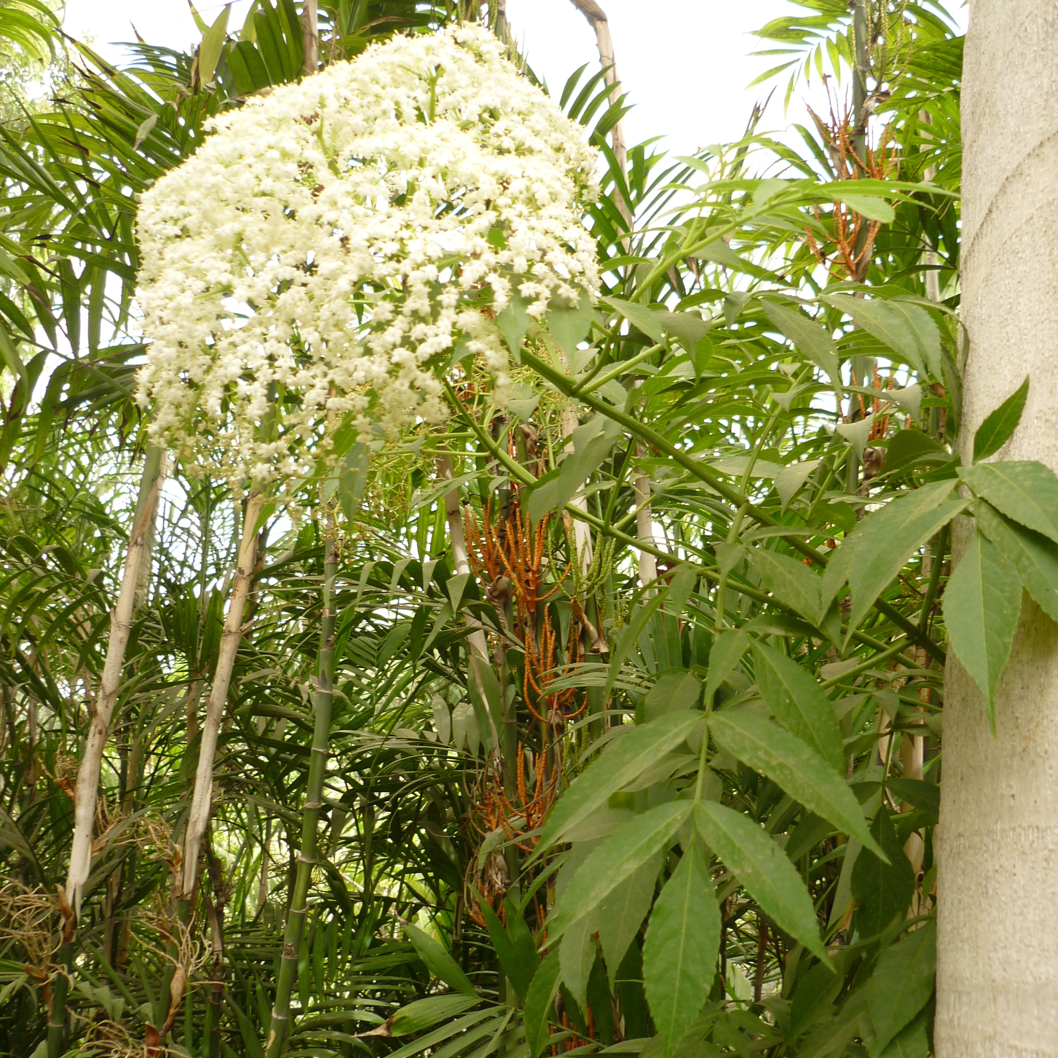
The estimated width of the white flower cluster at pixel <353, 251> is 0.27 m.
